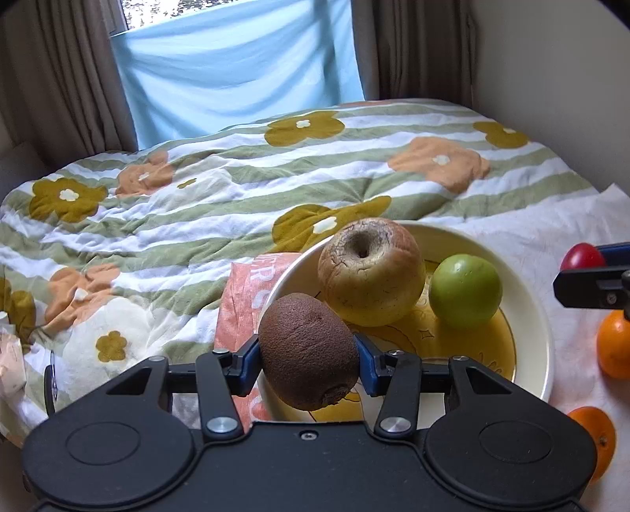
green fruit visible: YES
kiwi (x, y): (309, 353)
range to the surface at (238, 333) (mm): 211
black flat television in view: NO
